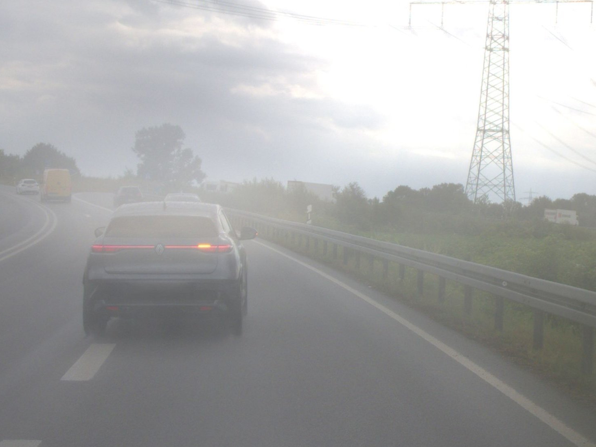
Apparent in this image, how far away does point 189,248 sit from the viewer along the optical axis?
14.1m

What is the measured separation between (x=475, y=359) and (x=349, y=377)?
1.75 metres

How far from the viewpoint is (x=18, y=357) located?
1379 centimetres

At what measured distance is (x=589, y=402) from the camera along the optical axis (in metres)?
11.0

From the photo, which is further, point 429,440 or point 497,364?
point 497,364

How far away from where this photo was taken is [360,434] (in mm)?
9257

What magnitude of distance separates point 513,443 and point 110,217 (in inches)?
246

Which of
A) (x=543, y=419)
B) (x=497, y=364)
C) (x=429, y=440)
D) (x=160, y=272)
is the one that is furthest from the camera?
(x=160, y=272)

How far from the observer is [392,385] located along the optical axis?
1178 centimetres

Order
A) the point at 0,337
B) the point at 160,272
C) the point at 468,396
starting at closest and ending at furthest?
the point at 468,396
the point at 160,272
the point at 0,337

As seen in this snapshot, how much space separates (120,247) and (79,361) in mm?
1206

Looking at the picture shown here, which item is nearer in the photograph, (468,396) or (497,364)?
(468,396)

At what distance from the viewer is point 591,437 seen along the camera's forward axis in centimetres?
914

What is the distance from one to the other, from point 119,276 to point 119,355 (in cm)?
80

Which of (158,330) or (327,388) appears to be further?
(158,330)

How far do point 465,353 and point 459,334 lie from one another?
1.96 metres

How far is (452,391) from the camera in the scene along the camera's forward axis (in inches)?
449

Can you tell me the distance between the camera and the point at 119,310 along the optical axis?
14044 millimetres

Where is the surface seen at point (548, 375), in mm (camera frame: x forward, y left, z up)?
(12765, -2294, -1384)

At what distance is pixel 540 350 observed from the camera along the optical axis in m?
15.0

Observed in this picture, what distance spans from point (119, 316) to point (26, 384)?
7.94 ft

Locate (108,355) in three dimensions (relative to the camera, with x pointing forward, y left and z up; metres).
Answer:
(14.04, 1.91, -1.32)

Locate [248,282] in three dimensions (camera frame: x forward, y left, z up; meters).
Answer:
(14.15, 0.50, -0.59)
